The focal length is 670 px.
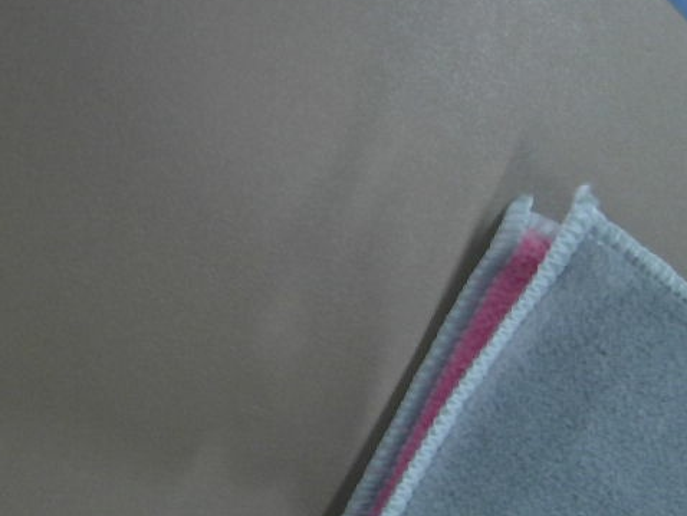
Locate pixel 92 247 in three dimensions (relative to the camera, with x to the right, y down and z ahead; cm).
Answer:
(-5.4, -0.2, 14.3)

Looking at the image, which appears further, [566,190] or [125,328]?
[566,190]

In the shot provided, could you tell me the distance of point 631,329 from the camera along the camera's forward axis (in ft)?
0.629

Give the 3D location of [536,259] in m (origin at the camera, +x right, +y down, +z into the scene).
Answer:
(0.052, 0.000, 0.180)

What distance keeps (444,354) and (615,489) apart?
0.069 meters

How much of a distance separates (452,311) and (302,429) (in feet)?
0.160

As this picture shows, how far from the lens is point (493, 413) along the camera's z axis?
178 mm

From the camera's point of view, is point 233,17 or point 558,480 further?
point 558,480

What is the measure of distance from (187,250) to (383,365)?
5.7 cm

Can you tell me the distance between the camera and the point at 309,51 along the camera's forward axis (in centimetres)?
15.7

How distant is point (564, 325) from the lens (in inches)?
7.23

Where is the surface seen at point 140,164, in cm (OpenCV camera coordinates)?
(-4.5, -2.1, 14.5)

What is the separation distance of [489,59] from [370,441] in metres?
0.104

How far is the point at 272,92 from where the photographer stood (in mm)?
154

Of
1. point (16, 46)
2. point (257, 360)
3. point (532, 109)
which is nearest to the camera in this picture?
point (16, 46)

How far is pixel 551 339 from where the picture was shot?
183 millimetres

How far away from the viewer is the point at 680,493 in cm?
20.5

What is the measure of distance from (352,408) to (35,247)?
3.29 inches

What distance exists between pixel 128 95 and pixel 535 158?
0.107 m

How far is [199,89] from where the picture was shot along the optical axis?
0.487 ft

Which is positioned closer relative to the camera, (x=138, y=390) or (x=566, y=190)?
(x=138, y=390)

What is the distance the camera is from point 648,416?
19.7 centimetres

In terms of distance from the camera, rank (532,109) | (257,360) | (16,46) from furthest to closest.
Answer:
(532,109), (257,360), (16,46)
